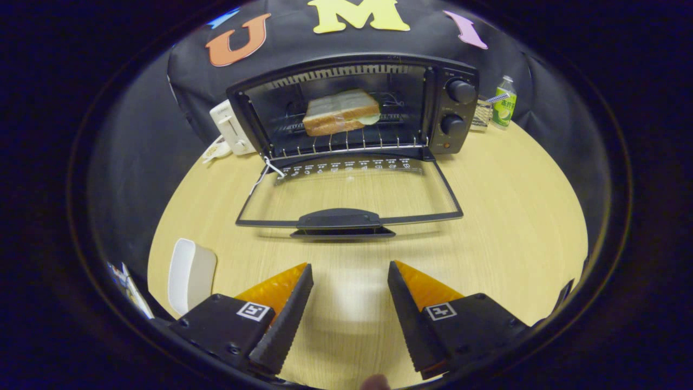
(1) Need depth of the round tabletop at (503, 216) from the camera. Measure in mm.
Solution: 173 millimetres or so.
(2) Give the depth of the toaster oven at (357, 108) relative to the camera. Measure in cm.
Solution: Somewhere near 19.4 centimetres.
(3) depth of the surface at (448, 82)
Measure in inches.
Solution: 5.3 inches from the camera.
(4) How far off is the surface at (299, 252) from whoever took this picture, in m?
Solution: Somewhere near 0.191 metres.
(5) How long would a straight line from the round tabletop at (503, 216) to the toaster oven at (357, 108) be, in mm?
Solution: Looks like 254 millimetres.
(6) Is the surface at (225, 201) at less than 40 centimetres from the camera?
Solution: Yes.
